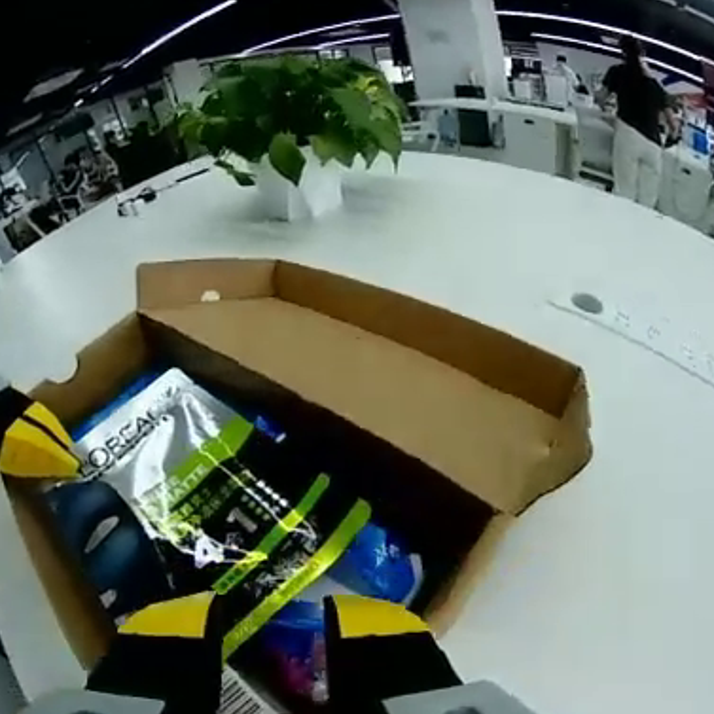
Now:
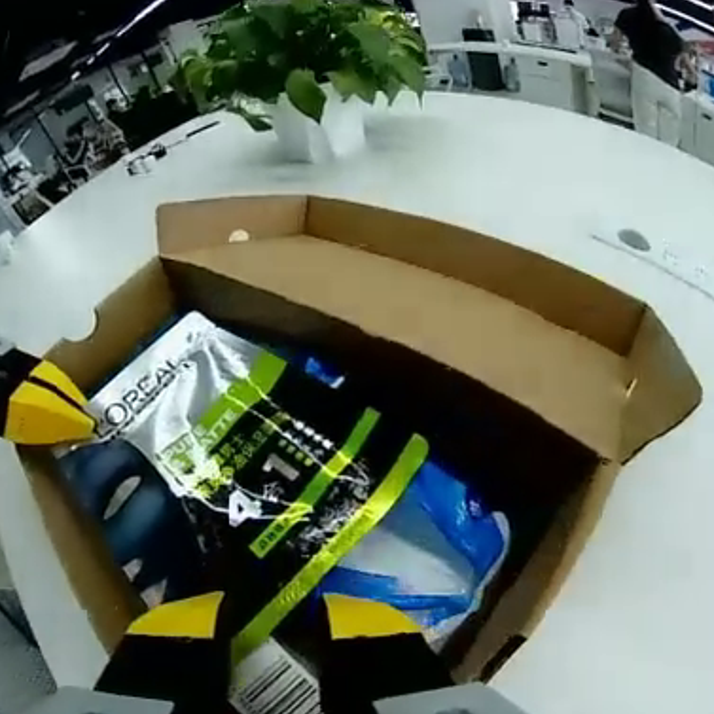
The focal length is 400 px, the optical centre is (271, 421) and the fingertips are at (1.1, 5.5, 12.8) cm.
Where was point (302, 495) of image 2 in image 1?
[259, 545]
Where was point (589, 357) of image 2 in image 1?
[524, 418]
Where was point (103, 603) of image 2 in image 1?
[79, 626]
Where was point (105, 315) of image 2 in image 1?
[85, 361]
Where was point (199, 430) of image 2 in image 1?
[173, 480]
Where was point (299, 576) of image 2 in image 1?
[253, 614]
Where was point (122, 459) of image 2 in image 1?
[102, 499]
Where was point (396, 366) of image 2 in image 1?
[331, 430]
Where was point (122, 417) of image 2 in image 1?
[104, 460]
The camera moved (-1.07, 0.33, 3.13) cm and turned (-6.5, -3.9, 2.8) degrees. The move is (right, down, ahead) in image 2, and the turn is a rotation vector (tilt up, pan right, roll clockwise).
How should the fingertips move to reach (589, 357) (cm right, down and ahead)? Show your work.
Match in image 1: (524, 418)
Lens distortion: too large to triangulate
Depth by eye ≈ 16.2 cm
Right of the camera ≈ 17.1 cm
Down from the camera ≈ -3.4 cm
From the fingertips = (right, down, depth) - fingertips = (17.1, -3.4, 16.2) - (1.1, 5.5, 12.8) = (16.0, -8.9, 3.4) cm
Between the fingers? no
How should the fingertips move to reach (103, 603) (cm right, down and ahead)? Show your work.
Match in image 1: (79, 626)
Lens distortion: too large to triangulate
Depth by eye ≈ 13.7 cm
Right of the camera ≈ -6.7 cm
Down from the camera ≈ 7.2 cm
From the fingertips = (right, down, depth) - fingertips = (-6.7, 7.2, 13.7) - (1.1, 5.5, 12.8) = (-7.8, 1.7, 0.9) cm
Between the fingers? no
